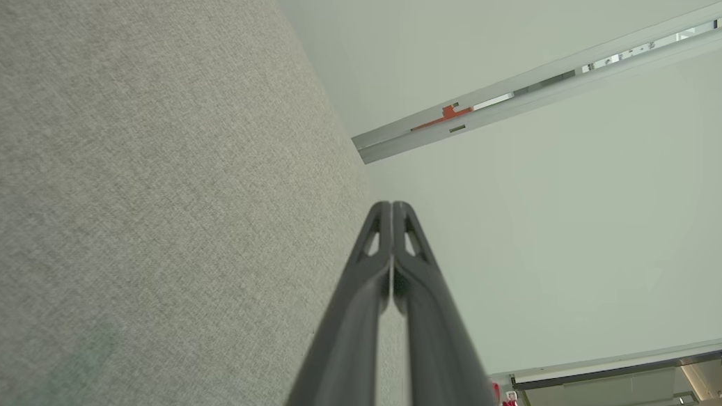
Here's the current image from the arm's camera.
Question: At what distance from the camera does the surface at (56, 253) appear? A rough figure will do. Tell me briefly.
Answer: The surface at (56, 253) is at a depth of 133 millimeters.

Question: What depth would a depth sensor at the camera report for the surface at (428, 3)? A rough figure will do. Answer in a sentence.
Answer: The surface at (428, 3) appears at a camera distance of 605 millimeters.

Question: which of the surface at (217, 149) and the surface at (675, 219) does the camera see from farther away
Answer in a sentence.
Answer: Looking at the surface at (217, 149) and the surface at (675, 219), the one further back is the surface at (675, 219).

